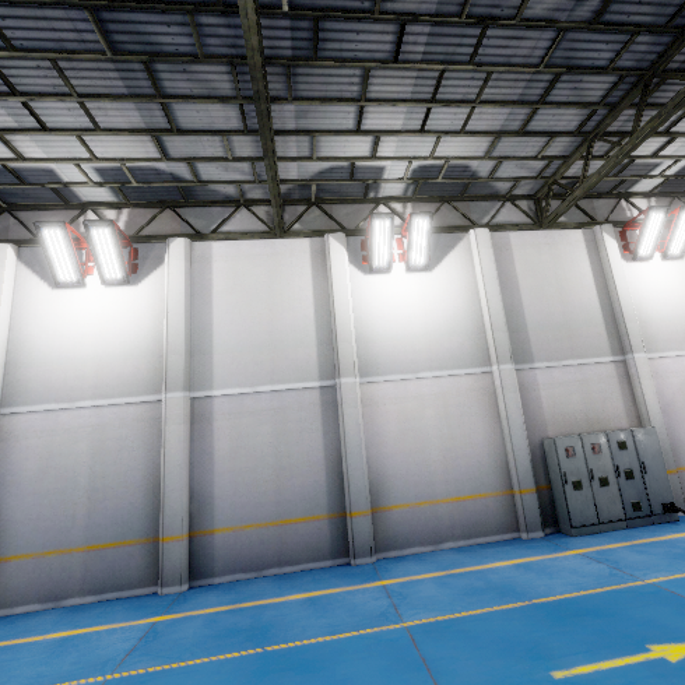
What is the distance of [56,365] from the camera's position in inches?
430

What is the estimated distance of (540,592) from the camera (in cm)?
728

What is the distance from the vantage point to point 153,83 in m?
7.94

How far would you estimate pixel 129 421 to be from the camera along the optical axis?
423 inches

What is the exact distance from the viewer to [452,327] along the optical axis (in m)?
11.7

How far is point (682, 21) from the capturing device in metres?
7.12

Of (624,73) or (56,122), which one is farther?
(56,122)

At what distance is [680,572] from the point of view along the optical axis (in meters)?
7.29

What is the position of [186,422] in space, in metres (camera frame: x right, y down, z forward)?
(-3.50, 1.79, 10.65)

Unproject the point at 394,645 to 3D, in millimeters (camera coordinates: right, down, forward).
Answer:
(726, 4003, 6184)

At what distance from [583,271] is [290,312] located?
8431 mm

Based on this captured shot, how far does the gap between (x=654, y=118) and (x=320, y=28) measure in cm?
664

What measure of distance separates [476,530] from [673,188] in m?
11.9

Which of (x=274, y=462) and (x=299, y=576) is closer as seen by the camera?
(x=299, y=576)

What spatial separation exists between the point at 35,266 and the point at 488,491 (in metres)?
12.3

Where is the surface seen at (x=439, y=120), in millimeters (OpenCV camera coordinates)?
(2144, -4866, 9370)

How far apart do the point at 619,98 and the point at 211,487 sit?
12430mm

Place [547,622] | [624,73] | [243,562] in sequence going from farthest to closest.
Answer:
1. [243,562]
2. [624,73]
3. [547,622]

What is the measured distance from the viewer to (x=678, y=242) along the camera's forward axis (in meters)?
12.2

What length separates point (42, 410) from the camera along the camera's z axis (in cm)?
1069

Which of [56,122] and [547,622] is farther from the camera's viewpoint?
[56,122]

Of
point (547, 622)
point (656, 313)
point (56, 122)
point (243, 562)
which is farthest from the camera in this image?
point (656, 313)

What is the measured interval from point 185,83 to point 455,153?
20.1ft
